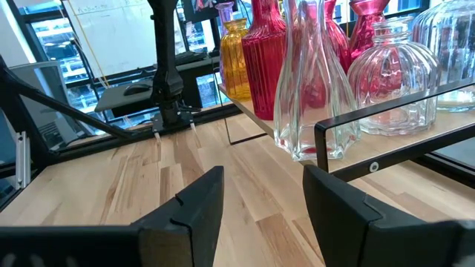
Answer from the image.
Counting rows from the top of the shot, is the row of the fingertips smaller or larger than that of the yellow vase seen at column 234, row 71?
Larger

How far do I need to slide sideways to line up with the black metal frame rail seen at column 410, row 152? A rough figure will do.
Right: 107mm

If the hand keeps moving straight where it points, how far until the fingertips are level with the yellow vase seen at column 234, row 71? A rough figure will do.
Approx. 269mm

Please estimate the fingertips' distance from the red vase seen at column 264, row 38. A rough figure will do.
Approx. 167mm

